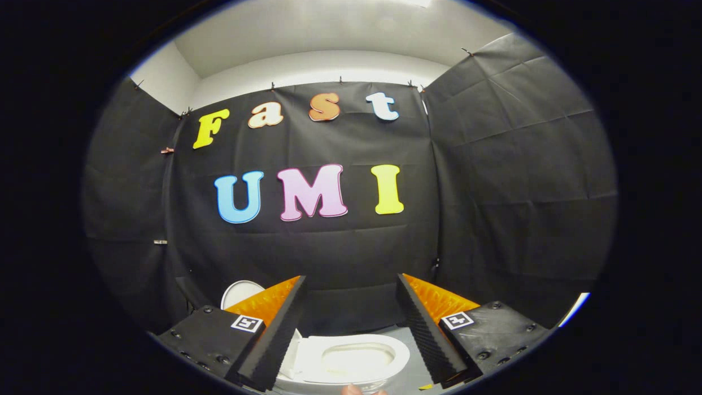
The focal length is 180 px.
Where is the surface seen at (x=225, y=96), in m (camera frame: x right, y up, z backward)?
(-1.049, 0.976, -1.041)

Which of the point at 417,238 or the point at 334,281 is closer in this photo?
the point at 334,281

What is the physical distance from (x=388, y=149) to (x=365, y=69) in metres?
0.867

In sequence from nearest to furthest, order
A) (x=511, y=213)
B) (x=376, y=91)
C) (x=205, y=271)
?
(x=511, y=213) → (x=205, y=271) → (x=376, y=91)

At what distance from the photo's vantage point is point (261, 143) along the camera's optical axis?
970 millimetres

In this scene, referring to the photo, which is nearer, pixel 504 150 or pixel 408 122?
pixel 504 150

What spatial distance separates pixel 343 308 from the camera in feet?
2.862

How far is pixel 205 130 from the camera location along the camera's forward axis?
92.7cm

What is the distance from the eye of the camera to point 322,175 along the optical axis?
0.984 metres

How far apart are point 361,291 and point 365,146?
94.5 centimetres

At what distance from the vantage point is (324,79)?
1092 mm

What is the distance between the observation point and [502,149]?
628 millimetres

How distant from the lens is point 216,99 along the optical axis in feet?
3.394

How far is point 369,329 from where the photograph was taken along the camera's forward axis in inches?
34.41

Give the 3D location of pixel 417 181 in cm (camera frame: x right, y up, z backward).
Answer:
(39.0, 10.8, -103.3)

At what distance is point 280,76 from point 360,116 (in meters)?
0.814

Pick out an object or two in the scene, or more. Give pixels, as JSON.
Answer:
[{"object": "toilet", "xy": [349, 362]}]

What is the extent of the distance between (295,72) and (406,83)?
884 mm
